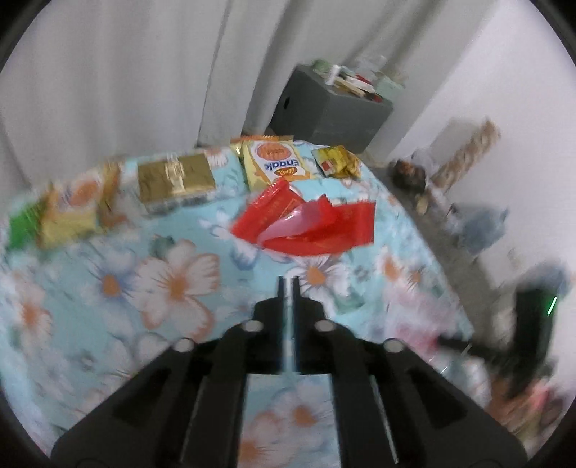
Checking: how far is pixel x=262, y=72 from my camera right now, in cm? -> 74.1cm
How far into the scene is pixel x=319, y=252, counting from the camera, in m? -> 0.175m
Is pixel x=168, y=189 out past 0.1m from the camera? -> yes
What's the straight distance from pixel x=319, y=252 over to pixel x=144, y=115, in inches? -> 32.1in
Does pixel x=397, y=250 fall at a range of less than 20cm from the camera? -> no
